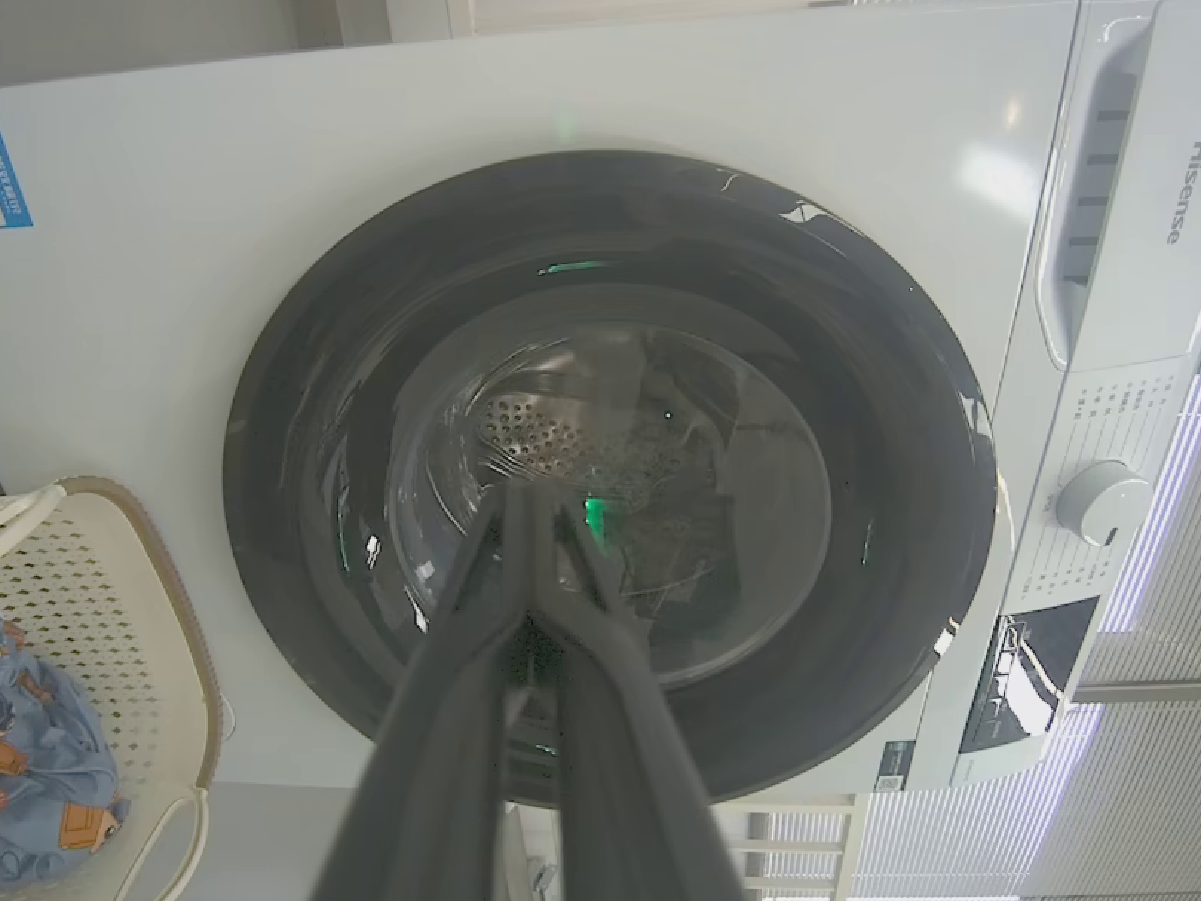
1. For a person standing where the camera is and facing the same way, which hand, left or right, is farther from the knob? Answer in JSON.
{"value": "left"}
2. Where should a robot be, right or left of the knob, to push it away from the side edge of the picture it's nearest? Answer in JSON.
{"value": "right"}
